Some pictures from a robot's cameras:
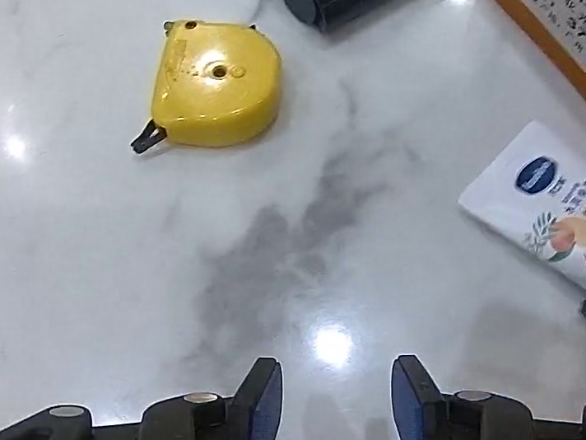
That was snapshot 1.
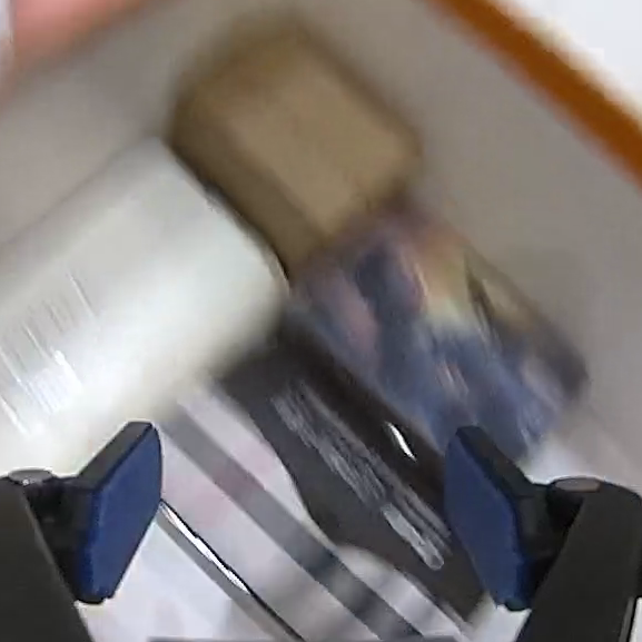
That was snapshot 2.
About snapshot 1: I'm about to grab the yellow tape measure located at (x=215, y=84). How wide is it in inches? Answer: 2.0in or so.
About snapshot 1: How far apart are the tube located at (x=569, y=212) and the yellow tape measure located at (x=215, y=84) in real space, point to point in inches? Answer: About 5.7in.
